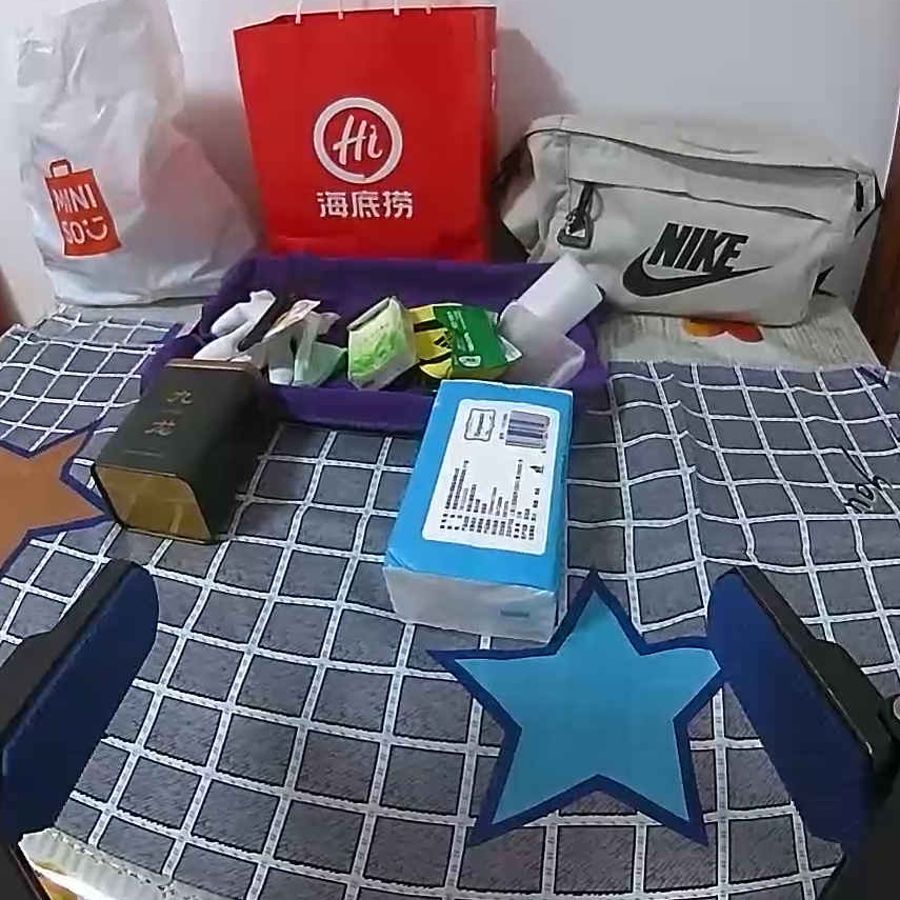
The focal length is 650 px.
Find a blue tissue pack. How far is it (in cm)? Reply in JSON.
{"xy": [476, 550], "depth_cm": 32.2}
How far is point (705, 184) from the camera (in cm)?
54.3
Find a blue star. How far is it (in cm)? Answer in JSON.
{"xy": [593, 712], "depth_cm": 29.5}
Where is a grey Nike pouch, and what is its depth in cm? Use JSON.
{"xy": [686, 217], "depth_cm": 54.7}
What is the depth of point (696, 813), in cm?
24.0
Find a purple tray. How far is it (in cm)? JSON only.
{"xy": [347, 284], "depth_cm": 63.3}
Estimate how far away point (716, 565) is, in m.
0.350
